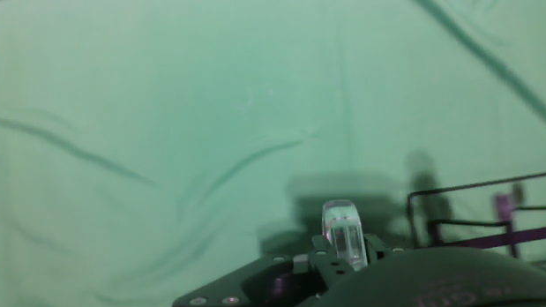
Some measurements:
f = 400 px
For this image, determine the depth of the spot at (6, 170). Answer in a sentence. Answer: The spot at (6, 170) has a depth from the camera of 40.1 cm.
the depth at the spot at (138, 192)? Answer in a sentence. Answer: The z-distance from the camera to the spot at (138, 192) is 40.3 cm.
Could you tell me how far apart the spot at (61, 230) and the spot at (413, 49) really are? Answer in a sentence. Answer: The spot at (61, 230) and the spot at (413, 49) are 39.7 cm apart.
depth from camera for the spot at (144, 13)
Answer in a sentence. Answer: In this image, the depth of the spot at (144, 13) is roughly 40.0 cm.
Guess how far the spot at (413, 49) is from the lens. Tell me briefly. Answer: The depth of the spot at (413, 49) is 40.4 cm.
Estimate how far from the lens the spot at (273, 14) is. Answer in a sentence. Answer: From the viewpoint of this photo, the spot at (273, 14) is 40.2 cm away.
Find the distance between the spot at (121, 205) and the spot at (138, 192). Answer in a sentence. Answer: Measured point to point, the spot at (121, 205) and the spot at (138, 192) are 2.2 cm apart.
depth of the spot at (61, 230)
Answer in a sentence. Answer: The picture puts the spot at (61, 230) at a depth of 40.3 cm.
